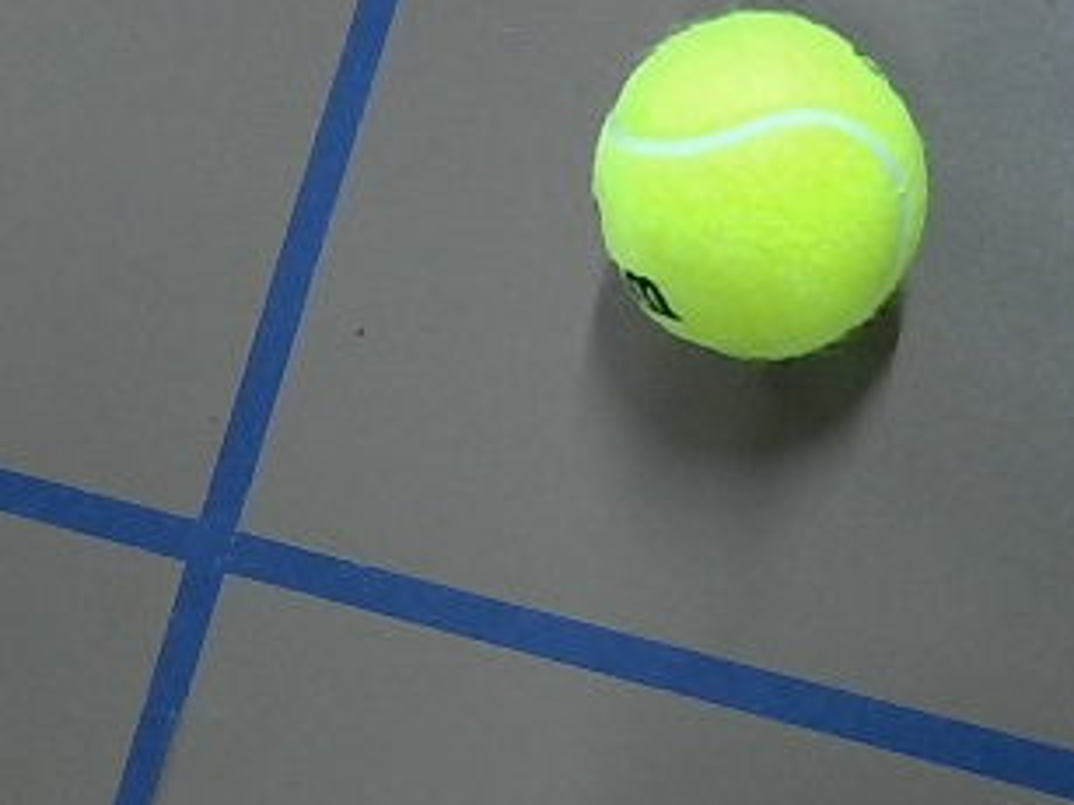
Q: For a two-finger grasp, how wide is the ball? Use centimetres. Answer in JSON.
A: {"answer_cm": 6.6}
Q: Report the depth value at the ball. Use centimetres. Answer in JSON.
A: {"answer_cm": 29.9}
